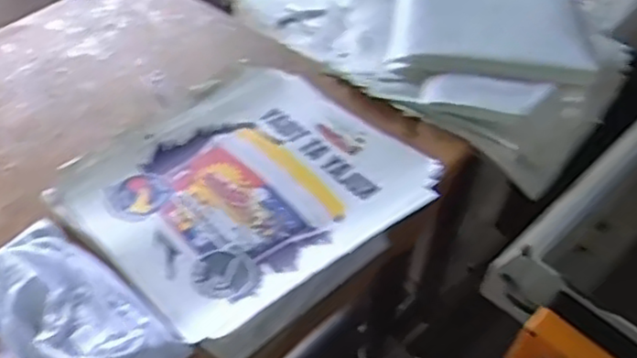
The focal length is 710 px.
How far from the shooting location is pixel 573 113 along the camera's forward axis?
110.6 cm

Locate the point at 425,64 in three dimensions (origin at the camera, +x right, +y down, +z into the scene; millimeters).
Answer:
(166, -178, 1116)

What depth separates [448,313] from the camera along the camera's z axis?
153.6 cm

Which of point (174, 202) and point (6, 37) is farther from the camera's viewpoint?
point (6, 37)

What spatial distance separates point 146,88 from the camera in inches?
42.32

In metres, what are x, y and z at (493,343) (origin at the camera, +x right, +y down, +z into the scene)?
(0.382, 0.359, 1.563)

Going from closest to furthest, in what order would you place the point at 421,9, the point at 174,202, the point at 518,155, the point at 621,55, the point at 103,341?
the point at 103,341 → the point at 174,202 → the point at 518,155 → the point at 621,55 → the point at 421,9

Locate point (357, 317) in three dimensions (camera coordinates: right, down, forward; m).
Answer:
(0.082, 0.290, 1.498)

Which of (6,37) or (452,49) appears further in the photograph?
(452,49)

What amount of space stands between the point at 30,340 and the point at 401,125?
23.51 inches

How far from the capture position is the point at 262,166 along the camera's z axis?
0.975 metres

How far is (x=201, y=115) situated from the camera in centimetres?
103.1

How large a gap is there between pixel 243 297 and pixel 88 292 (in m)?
0.175

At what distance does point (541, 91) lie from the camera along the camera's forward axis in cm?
108.6

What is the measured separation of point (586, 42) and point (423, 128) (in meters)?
0.370

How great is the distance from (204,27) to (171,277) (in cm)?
52.3

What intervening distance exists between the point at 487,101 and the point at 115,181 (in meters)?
0.558

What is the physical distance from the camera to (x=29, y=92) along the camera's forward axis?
1070mm

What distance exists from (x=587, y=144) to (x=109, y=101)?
2.485 feet

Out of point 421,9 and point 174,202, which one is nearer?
point 174,202

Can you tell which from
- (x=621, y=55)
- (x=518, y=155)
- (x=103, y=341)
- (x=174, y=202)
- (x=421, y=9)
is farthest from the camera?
(x=421, y=9)

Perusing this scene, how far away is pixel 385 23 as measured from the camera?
126.3 centimetres

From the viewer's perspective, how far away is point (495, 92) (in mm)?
1092
